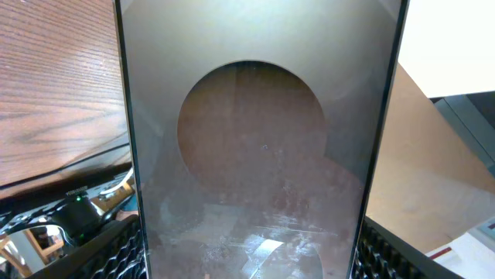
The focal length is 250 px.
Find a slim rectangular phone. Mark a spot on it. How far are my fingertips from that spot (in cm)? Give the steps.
Where the fingertips would meet: at (247, 228), depth ≈ 9.5 cm
Slim rectangular phone: at (257, 76), depth ≈ 6.9 cm
Forward = object depth - fingertip depth = 6.9 - 9.5 = -2.6 cm
Right of the fingertips ≈ 0.3 cm
Down from the fingertips ≈ -5.1 cm
Distance = √(forward² + right² + down²) = √((-2.6)² + 0.3² + (-5.1)²) = 5.7 cm
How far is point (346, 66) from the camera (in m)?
0.067
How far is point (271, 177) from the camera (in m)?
0.078
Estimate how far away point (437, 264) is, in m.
0.060
